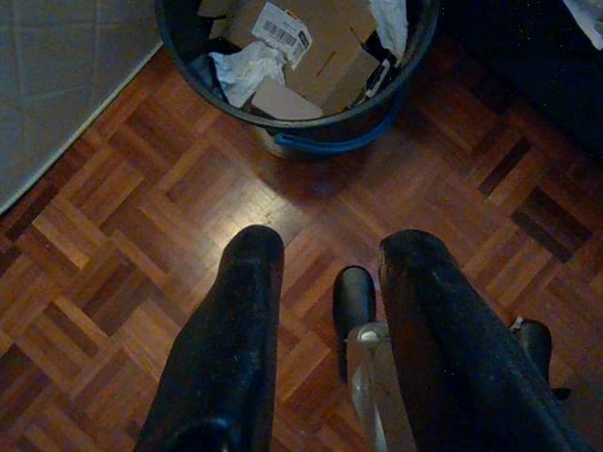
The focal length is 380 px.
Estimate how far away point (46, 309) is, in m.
0.638
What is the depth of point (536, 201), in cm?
62.7
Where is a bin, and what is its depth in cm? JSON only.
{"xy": [185, 42], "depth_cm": 40.5}
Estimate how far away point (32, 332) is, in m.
0.637
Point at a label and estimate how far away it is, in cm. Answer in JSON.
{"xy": [277, 27], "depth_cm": 48.4}
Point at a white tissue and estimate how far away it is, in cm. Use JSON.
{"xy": [241, 71], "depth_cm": 49.8}
